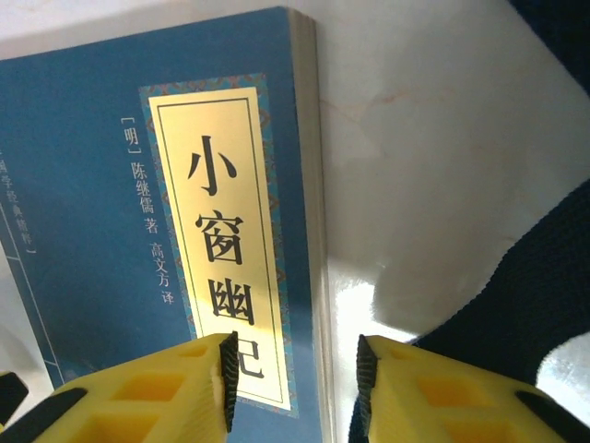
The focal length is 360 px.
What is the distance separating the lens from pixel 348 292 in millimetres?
99

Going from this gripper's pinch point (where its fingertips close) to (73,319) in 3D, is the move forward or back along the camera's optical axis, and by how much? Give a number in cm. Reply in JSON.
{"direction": "forward", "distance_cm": 4.1}

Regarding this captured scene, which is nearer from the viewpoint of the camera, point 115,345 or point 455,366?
point 455,366

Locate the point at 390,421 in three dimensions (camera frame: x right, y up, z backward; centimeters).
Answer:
(1.8, -3.8, -6.8)

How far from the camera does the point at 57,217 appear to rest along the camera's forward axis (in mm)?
118

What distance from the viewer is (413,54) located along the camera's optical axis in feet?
0.25

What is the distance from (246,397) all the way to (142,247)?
0.06m

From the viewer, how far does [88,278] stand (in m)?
0.12

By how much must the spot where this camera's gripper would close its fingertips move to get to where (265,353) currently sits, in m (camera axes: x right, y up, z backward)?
(-0.010, -0.004, -0.011)

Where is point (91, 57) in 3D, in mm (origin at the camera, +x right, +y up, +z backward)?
(-51, 41, -91)

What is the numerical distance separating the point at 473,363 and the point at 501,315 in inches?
0.48

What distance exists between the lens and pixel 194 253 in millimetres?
101

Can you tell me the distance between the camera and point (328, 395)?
111 millimetres

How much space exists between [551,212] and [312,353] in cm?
6.6

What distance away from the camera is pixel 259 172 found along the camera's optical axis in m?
0.09

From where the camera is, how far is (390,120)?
0.08 metres

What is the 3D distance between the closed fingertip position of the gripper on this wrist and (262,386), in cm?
2.5

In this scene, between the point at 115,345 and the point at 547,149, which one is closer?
the point at 547,149

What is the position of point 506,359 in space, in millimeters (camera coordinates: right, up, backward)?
(44, -28, -74)

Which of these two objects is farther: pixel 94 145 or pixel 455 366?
pixel 94 145

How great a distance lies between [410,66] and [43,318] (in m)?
0.16

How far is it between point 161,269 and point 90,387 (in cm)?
4.6

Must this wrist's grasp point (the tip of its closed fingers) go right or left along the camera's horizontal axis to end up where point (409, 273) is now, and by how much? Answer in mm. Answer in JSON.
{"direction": "right", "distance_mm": 28}

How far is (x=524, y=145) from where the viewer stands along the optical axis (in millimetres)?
74
